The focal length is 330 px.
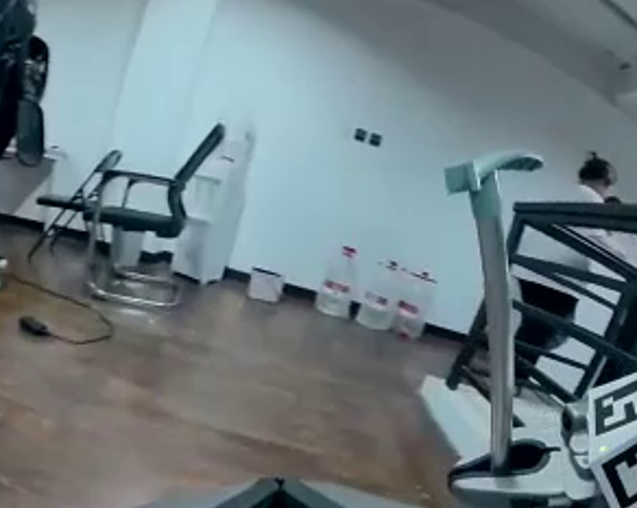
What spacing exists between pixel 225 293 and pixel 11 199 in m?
2.086

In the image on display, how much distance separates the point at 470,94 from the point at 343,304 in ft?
5.732

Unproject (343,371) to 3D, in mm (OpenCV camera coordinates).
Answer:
(119, 513, 1399)

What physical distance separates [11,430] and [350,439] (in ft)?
3.049

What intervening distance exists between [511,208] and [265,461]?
7.995 ft

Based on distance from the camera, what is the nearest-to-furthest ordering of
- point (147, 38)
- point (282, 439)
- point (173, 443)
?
point (173, 443)
point (282, 439)
point (147, 38)

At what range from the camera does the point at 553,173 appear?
2.355 meters

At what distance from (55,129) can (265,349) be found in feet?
7.873

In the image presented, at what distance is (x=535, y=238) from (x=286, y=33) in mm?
2263

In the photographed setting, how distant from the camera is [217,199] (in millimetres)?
2000

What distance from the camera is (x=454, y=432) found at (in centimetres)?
107.5

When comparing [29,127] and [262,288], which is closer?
[29,127]

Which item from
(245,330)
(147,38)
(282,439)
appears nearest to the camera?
(282,439)

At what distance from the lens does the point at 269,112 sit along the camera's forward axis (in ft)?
7.352

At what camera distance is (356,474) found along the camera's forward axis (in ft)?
2.511

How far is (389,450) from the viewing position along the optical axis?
0.919 m

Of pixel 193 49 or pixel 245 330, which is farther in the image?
pixel 193 49

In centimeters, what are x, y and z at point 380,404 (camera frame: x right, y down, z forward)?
(25.6, 57.5, 120.0)

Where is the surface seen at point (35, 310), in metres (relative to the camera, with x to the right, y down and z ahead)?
(-1.109, 0.173, 1.021)

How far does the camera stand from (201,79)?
2165mm

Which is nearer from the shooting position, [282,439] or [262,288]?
[282,439]

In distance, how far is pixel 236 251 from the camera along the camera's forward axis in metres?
2.330

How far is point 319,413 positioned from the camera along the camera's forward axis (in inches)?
39.98
